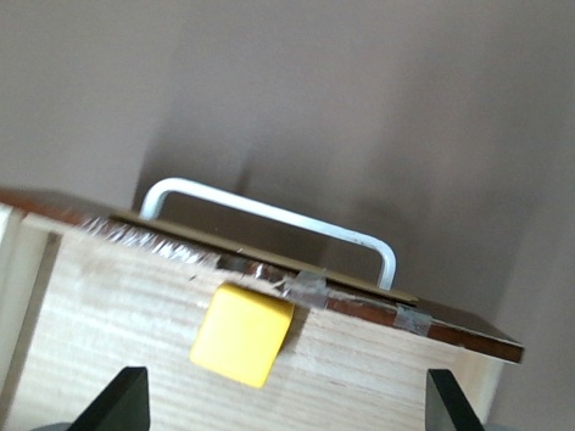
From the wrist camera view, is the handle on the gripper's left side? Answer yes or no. yes
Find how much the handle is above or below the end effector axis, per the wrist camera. 5.9 centimetres up
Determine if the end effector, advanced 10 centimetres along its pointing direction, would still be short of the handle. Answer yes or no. yes
